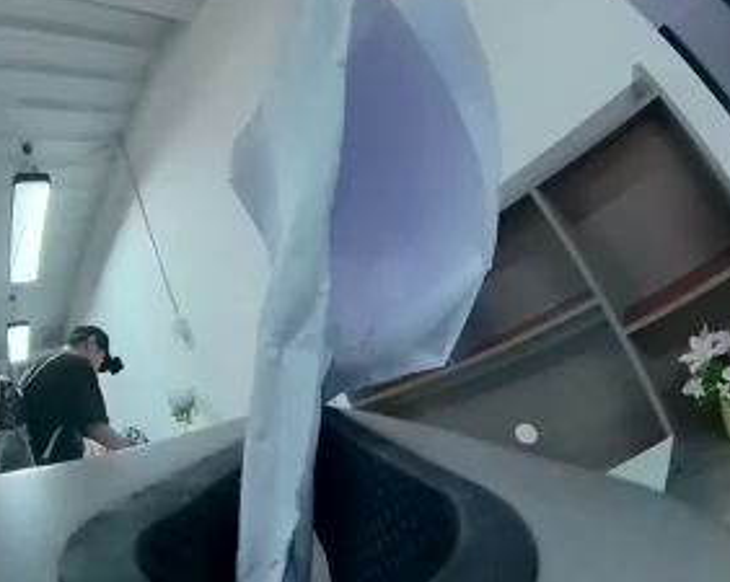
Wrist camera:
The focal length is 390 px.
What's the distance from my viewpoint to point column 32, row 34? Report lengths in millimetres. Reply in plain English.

In camera coordinates, point column 32, row 34 has a depth of 1094 millimetres.

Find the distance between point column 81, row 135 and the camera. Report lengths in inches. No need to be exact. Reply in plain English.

The z-distance from the camera to point column 81, row 135 is 69 inches.

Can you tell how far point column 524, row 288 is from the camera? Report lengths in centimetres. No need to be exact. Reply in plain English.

Looking through the camera, point column 524, row 288 is about 79 centimetres away.

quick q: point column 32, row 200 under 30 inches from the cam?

no

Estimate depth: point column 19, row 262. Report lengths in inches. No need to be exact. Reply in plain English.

The range from the camera to point column 19, row 262 is 76 inches.

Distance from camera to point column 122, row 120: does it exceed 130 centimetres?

yes

